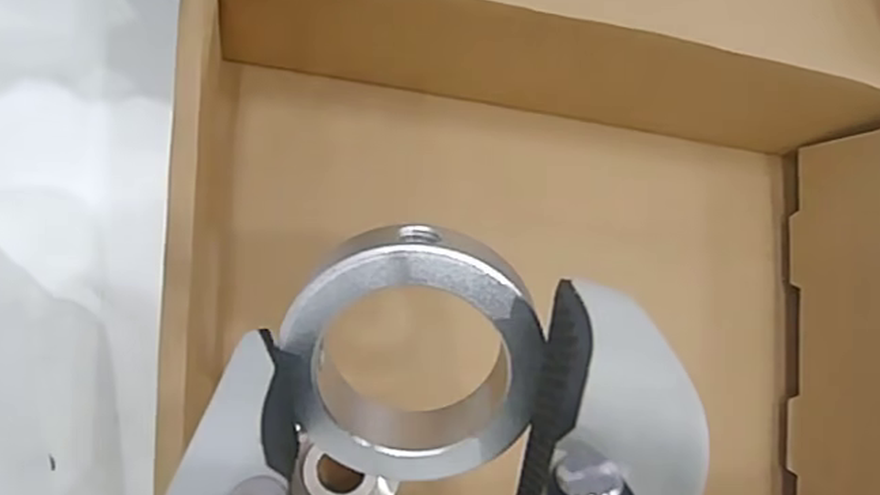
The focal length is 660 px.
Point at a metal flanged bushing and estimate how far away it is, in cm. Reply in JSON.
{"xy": [401, 444], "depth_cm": 12.5}
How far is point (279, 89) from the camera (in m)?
0.279
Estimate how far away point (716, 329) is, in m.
0.327
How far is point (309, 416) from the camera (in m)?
0.120
